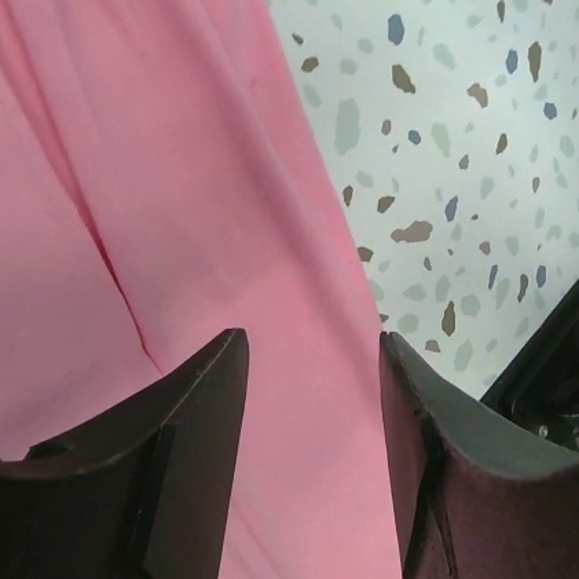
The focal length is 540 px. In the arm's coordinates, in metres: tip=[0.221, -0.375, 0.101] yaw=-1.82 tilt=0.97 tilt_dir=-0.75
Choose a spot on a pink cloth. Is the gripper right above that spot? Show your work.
Pink cloth: at (114, 197)
Where the gripper would land: (195, 305)
Offset right in the picture ~ -0.031 m
Offset up in the picture ~ 0.043 m
Picture right, in the arm's axes = (cos(yaw), sin(yaw)) = (cos(-1.82), sin(-1.82)) = (-0.247, -0.969)
Picture up, in the arm's axes = (-sin(yaw), cos(yaw)) = (0.969, -0.247)
Move = offset right * picture right + offset up * picture up = -0.031 * (-0.247, -0.969) + 0.043 * (0.969, -0.247) = (0.049, 0.019) m
Goal = tip + move = (0.221, -0.375) + (0.049, 0.019) = (0.270, -0.356) m
Length of the move = sqrt(0.049**2 + 0.019**2) = 0.053 m
Lined up (within 0.02 m)? 0.053 >= 0.02, so no
